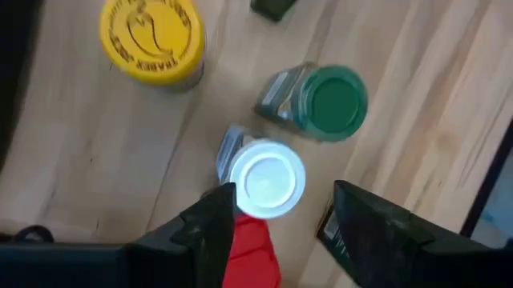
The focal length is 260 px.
**Question:** Which of the green-lidded jar at x=330, y=102 or the white-lidded jar at x=266, y=178 sits with a smaller gap to the image's lower border?
**Answer:** the white-lidded jar

**Question:** Between the yellow-lidded jar at x=151, y=39 and the white-lidded jar at x=266, y=178, which would max() with key set to pixel x return, the yellow-lidded jar at x=151, y=39 or the white-lidded jar at x=266, y=178?
**Answer:** the white-lidded jar

**Question:** To crop this photo so the yellow-lidded jar at x=151, y=39 stays in but the white-lidded jar at x=266, y=178 is cut off, which side should I trim from, right or left?
**Answer:** right

**Question:** Scanning this photo from bottom to top, which of the white-lidded jar at x=266, y=178 or the yellow-lidded jar at x=151, y=39 do you reach last?
**Answer:** the yellow-lidded jar

**Question:** With y measured upward from the image's bottom edge, which of the yellow-lidded jar at x=151, y=39 or the green-lidded jar at x=330, y=102 comes first when sorting by y descending?
**Answer:** the yellow-lidded jar

